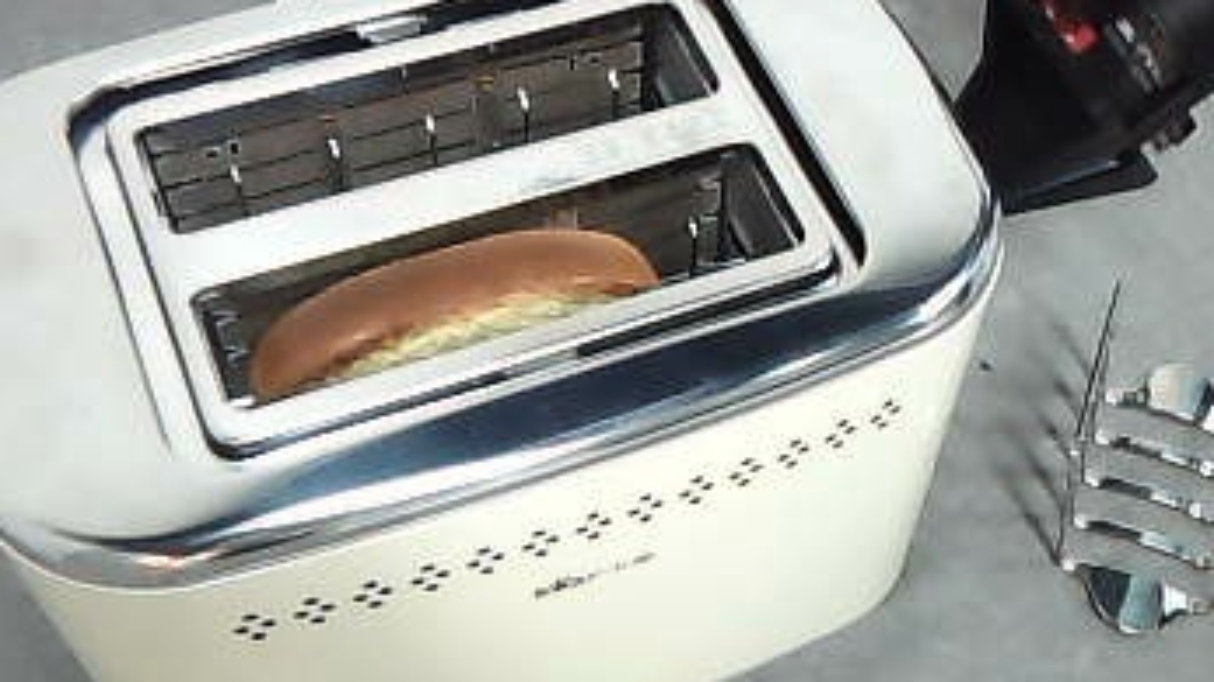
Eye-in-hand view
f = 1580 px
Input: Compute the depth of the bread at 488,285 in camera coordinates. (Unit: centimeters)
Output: About 35.4 centimeters.
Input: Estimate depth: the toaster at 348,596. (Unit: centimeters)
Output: 35.5 centimeters, roughly.
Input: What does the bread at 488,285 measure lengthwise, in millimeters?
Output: Around 90 millimeters, longest side.
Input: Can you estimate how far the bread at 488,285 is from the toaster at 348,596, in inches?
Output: Roughly 3.0 inches.
